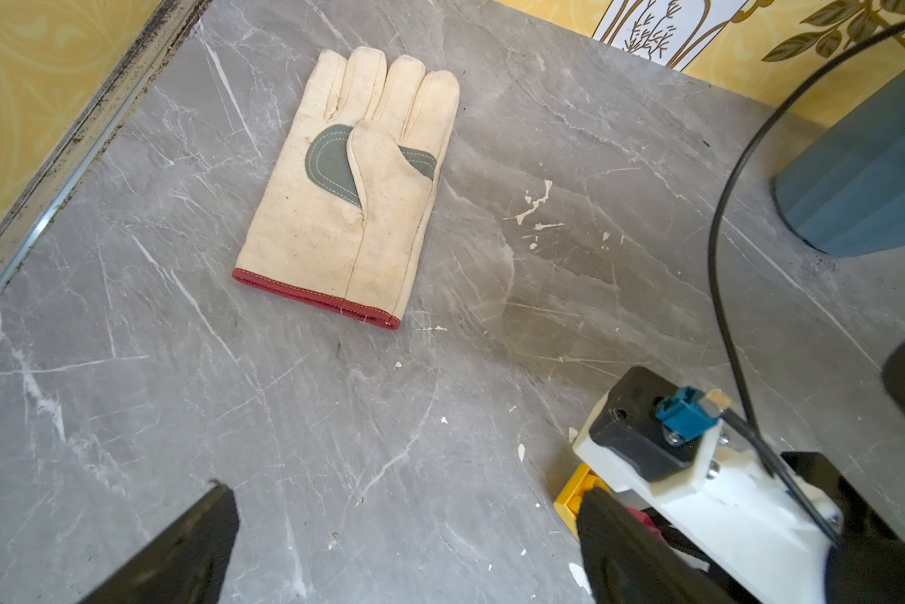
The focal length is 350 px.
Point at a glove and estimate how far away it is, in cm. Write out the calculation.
Location: (333, 242)
Endpoints: (280, 155), (433, 203)
Size in the image = √((433 - 280)² + (203 - 155)²) = 160 px
Physical size ≈ 13.2 cm
Depth = focal length × physical size / size in the image = 350 × 13.2 / 160 = 28.9 cm
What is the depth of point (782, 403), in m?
0.301
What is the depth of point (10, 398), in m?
0.223
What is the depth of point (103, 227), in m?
0.263
